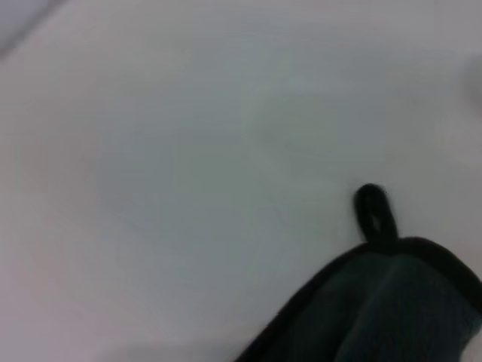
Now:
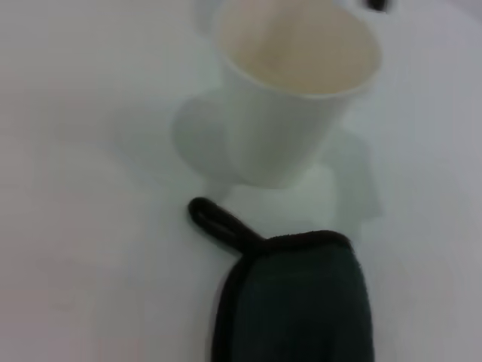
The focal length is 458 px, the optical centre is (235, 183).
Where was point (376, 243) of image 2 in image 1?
out of view
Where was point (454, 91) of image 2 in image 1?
out of view
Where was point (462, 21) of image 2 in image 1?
out of view
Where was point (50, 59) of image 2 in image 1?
[339, 15]
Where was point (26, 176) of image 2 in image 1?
[326, 107]
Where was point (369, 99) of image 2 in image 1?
out of view
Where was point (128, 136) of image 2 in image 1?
[409, 83]
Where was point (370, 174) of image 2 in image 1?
out of view
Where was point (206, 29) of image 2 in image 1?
out of view
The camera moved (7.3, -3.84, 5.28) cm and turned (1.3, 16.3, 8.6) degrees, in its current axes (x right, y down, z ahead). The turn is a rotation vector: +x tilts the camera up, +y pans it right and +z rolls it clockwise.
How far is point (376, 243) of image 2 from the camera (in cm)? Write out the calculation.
Same point in image 1: out of view, so can't triangulate
Estimated depth ≈ 23.7 cm
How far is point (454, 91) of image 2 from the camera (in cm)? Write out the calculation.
Same point in image 1: out of view, so can't triangulate
Estimated depth ≈ 31.1 cm
